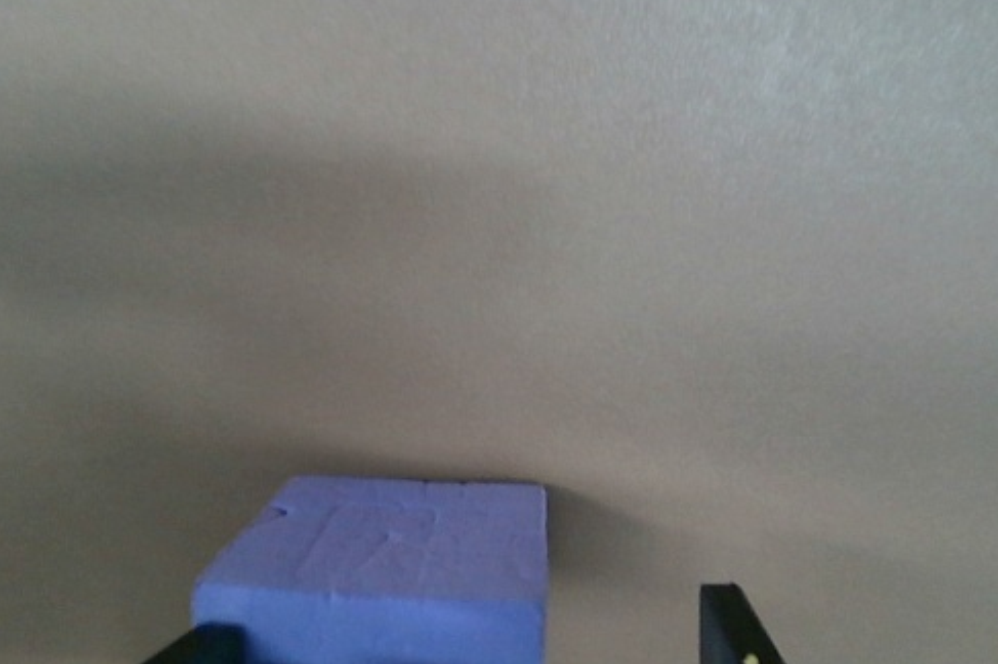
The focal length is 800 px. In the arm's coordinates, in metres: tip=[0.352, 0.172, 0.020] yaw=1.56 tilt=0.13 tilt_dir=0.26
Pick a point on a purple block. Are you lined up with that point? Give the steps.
Purple block: pixel (388, 624)
Spot straight below the gripper: (468, 597)
Error right in the image ≈ -0.013 m
Error up in the image ≈ 0.013 m, ignoring height (the point only appears below the landing spot because of the viewpoint)
Image right, in the arm's axes = (cos(yaw), sin(yaw)) = (cos(1.56), sin(1.56)) = (0.011, 1.000)
Image up, in the arm's axes = (-sin(yaw), cos(yaw)) = (-1.000, 0.011)
Move = error right × image right + error up × image up = -0.013 × (0.011, 1.000) + 0.013 × (-1.000, 0.011) = (-0.013, -0.013) m
Goal = tip + move = (0.352, 0.172) + (-0.013, -0.013) = (0.339, 0.159) m
Distance to move = √((-0.013)² + (-0.013)²) = 0.018 m
Lined up (within 0.02 m)? 0.018 < 0.02, so yes
